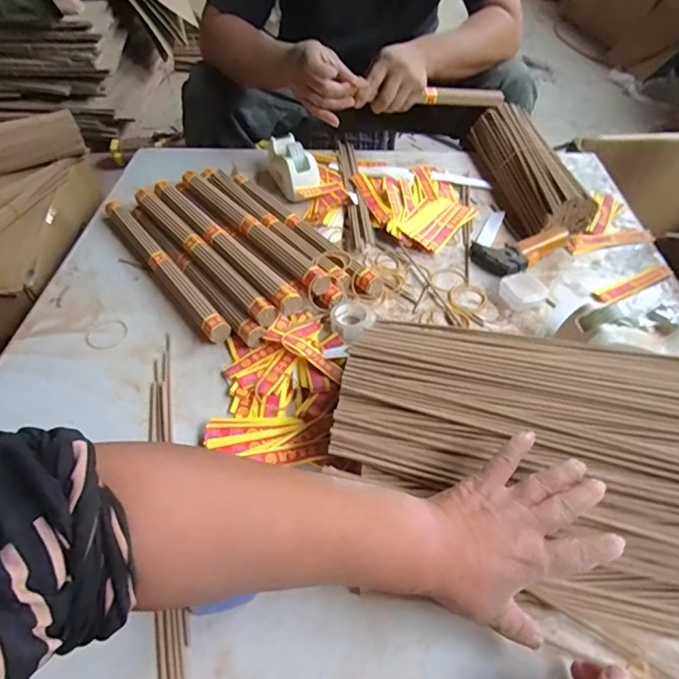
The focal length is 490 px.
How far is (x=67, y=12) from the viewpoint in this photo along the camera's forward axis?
145.1 cm

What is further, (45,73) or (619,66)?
(619,66)

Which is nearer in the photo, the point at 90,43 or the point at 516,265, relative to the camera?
the point at 516,265

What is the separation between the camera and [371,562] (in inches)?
10.55

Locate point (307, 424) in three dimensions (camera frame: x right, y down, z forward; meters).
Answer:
(-0.030, 0.080, 0.465)

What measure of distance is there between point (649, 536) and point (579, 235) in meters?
0.420

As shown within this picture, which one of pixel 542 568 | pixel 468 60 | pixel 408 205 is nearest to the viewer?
pixel 542 568

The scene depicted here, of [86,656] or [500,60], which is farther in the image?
[500,60]

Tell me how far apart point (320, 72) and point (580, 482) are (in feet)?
2.005

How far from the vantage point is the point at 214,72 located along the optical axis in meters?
0.879

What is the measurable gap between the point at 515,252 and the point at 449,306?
4.84 inches

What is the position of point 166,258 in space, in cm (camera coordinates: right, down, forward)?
(-21.4, -10.0, 60.9)

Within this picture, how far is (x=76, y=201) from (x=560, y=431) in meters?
0.811

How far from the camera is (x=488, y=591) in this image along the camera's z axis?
29.9 centimetres

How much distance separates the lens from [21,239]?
0.730m

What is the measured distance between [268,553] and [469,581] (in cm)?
12.9

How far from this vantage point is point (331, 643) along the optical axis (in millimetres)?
352

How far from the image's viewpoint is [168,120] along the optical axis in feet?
6.081

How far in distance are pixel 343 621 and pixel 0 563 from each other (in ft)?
0.850

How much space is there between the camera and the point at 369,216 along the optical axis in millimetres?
681

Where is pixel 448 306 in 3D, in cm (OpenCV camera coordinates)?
(13.0, -3.9, 58.5)

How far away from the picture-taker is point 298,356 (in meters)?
0.518

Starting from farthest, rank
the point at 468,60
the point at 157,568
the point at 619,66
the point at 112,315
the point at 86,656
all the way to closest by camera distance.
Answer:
the point at 619,66 > the point at 468,60 > the point at 112,315 > the point at 86,656 > the point at 157,568
